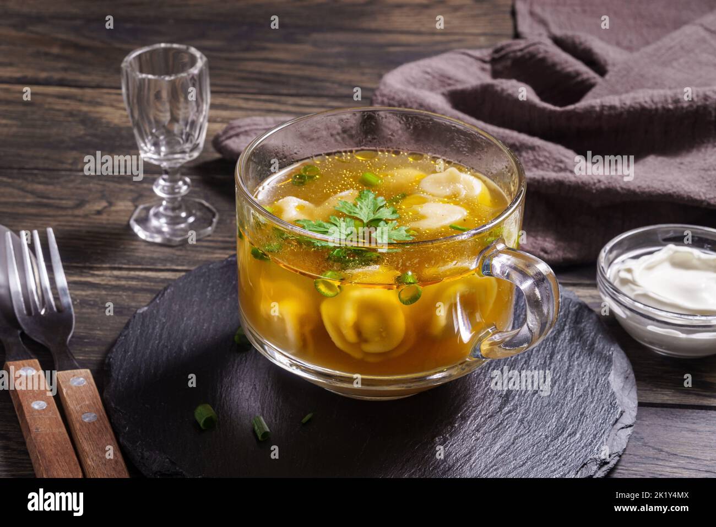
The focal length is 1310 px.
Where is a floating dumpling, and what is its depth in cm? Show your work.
Position in the image: (288, 312)
Endpoints: (269, 279), (305, 345)
Apparent span = √((305 − 269)² + (345 − 279)²) = 75 px
Real span ≈ 3.0 cm
Depth = focal length × real span ÷ apparent span = 1310 × 3.0 ÷ 75 = 52.4 cm
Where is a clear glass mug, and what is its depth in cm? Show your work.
Position in the image: (372, 307)
Endpoints: (238, 227), (556, 310)
Apparent span = √((556 − 238)² + (310 − 227)²) = 329 px
Real span ≈ 13.0 cm
Depth = focal length × real span ÷ apparent span = 1310 × 13.0 ÷ 329 = 51.8 cm
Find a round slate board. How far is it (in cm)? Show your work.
Position in the image: (355, 425)
Endpoints: (108, 386), (634, 418)
Apparent span = √((634 − 108)² + (418 − 386)²) = 527 px
Real span ≈ 21.9 cm
Depth = focal length × real span ÷ apparent span = 1310 × 21.9 ÷ 527 = 54.4 cm
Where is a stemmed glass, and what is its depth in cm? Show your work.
Position in the image: (169, 135)
Endpoints: (163, 43), (176, 245)
Apparent span = √((176 − 163)² + (245 − 43)²) = 202 px
Real span ≈ 10.6 cm
Depth = focal length × real span ÷ apparent span = 1310 × 10.6 ÷ 202 = 68.7 cm
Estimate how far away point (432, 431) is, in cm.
53.5
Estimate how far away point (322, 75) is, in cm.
84.9
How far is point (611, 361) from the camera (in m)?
0.58
